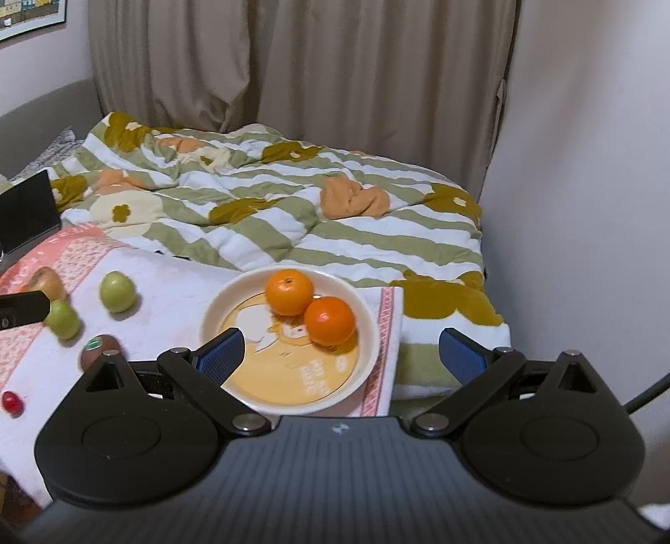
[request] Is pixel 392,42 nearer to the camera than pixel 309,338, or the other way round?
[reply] pixel 309,338
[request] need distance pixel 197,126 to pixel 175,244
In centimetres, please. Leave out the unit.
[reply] 91
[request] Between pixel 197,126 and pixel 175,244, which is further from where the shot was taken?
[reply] pixel 197,126
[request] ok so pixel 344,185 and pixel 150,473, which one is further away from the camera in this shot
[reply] pixel 344,185
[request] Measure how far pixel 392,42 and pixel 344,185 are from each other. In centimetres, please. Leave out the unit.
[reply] 70
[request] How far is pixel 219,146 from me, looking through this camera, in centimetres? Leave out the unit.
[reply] 117
